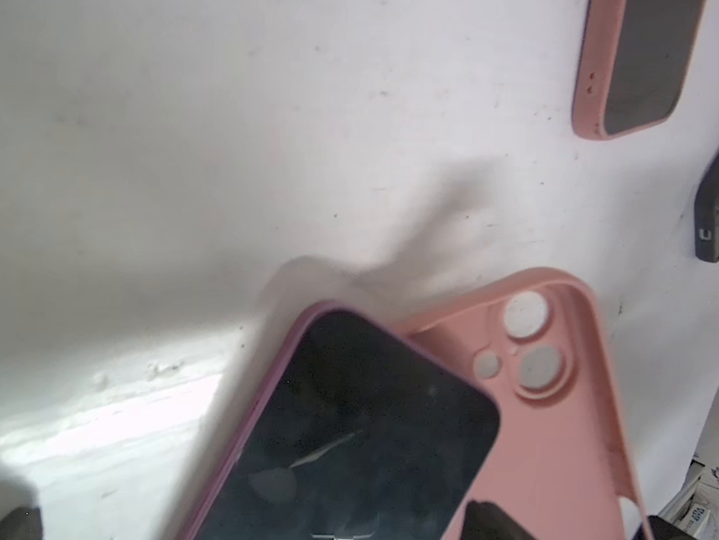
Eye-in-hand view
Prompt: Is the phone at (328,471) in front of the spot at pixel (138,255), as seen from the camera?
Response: No.

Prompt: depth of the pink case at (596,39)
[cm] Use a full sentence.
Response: Seen from the camera, the pink case at (596,39) lies at a depth of 18.3 centimetres.

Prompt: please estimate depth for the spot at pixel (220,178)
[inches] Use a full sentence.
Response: Relative to the camera, the spot at pixel (220,178) sits at a depth of 3.7 inches.

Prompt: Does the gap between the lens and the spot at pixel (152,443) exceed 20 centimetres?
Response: No.

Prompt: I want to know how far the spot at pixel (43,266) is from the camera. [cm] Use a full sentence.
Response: Measured from the camera, the spot at pixel (43,266) is 7.3 centimetres away.

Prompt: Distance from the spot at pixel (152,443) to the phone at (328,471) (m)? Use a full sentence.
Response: The straight-line distance between the phone at (328,471) and the spot at pixel (152,443) is 0.050 metres.

